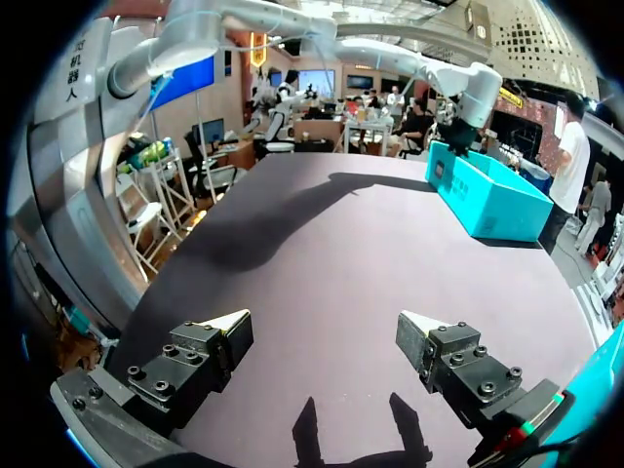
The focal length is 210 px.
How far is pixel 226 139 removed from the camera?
314.8 cm

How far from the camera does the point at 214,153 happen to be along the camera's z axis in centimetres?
221.2

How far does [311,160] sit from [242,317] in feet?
2.534

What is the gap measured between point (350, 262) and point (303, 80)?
6.827m

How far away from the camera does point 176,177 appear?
192.8 centimetres

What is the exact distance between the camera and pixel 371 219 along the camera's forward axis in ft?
1.425

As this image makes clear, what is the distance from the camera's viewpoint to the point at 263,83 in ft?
10.656

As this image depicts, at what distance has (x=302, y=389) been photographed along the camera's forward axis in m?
0.176

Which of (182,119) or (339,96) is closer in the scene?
(182,119)

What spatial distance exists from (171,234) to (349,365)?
2100mm

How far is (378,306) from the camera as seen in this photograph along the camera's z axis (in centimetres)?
26.5

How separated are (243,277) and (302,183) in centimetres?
36.7

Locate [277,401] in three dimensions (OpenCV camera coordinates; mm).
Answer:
(-51, 169, 163)

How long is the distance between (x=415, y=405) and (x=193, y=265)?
1.297ft

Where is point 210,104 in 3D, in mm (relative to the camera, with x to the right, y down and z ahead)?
(-2197, -2572, 2824)

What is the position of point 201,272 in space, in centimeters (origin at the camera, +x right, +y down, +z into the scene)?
(-21.2, 5.5, 30.2)

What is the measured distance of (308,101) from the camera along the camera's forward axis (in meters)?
2.762

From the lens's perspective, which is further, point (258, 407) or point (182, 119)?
point (182, 119)

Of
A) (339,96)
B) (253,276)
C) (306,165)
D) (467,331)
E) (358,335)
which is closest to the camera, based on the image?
(467,331)

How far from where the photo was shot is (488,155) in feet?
8.730

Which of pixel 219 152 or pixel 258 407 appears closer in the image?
pixel 258 407

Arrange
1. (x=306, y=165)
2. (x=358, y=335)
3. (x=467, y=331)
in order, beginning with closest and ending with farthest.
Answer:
(x=467, y=331), (x=358, y=335), (x=306, y=165)

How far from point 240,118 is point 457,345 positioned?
531.1cm
